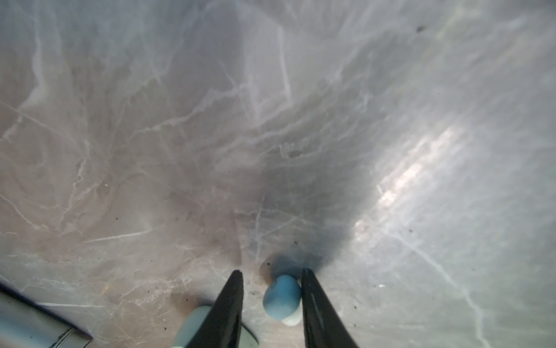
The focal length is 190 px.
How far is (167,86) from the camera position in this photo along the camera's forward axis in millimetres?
71

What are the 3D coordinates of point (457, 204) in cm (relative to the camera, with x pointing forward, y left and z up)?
(6.4, -6.2, -1.1)

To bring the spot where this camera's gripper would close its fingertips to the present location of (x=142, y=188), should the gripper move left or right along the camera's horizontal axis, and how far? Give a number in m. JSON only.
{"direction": "left", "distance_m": 0.063}

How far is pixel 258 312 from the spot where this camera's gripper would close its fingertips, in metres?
0.040

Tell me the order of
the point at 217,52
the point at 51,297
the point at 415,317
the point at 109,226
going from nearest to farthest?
1. the point at 217,52
2. the point at 415,317
3. the point at 109,226
4. the point at 51,297

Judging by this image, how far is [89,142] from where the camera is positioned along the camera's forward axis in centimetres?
9.2

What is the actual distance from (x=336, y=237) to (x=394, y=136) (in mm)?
44

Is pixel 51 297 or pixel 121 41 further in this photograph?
pixel 51 297

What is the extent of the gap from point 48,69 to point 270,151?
0.098 meters

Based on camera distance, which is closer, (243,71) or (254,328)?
(243,71)

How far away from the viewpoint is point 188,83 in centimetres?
6.9

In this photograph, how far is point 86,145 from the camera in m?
0.094

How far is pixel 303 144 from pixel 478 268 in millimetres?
78

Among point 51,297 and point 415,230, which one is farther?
point 51,297

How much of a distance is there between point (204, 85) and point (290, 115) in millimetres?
32

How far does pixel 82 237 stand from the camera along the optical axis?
131mm

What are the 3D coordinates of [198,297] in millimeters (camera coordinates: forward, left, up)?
(127, 48, -79)

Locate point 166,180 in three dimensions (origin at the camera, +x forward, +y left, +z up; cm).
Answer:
(9.1, 4.9, -0.5)

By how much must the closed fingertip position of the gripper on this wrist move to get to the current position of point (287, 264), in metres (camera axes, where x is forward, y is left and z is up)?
(0.001, -0.009, 0.007)

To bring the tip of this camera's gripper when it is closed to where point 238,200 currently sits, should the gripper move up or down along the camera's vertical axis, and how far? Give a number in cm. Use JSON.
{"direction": "up", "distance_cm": 3.7}

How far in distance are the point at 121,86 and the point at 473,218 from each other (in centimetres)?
13.4

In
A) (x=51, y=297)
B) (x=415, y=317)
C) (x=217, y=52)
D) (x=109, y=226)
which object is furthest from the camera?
(x=51, y=297)

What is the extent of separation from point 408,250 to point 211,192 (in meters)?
0.083

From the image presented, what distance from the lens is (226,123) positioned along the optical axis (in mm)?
72

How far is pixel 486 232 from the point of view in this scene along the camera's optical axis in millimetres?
66

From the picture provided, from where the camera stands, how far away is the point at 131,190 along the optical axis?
10.0 cm

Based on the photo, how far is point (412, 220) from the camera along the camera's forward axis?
2.77 inches
